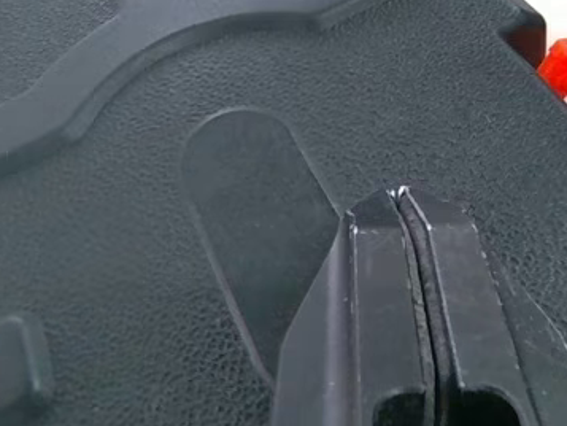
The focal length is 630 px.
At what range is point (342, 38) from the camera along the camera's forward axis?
127 mm

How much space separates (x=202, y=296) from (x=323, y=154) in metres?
0.033

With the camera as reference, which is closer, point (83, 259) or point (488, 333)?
point (488, 333)

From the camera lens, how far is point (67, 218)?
11.9 centimetres

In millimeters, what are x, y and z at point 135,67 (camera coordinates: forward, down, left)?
(132, -30, 30)

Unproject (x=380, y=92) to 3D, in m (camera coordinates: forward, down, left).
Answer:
(0.121, -0.024, -0.019)

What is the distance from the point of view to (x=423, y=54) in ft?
0.403

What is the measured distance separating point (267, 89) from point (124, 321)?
0.169 ft

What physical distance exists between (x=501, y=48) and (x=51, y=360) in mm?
99

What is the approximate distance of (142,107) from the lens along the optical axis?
129mm

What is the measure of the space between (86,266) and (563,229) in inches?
3.21

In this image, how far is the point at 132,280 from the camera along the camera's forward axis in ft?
0.358

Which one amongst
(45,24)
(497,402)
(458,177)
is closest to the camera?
(497,402)

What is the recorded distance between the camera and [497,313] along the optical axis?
0.221ft

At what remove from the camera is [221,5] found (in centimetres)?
13.3

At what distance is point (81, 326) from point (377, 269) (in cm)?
5.7

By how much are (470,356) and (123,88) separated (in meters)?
0.096

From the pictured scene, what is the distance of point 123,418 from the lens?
9.7 cm

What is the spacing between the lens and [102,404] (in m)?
0.099

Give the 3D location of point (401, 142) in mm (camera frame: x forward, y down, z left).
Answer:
(115, -13, -22)

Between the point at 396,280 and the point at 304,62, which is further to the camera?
the point at 304,62

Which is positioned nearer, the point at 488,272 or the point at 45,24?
the point at 488,272

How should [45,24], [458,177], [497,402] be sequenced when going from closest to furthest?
[497,402], [458,177], [45,24]
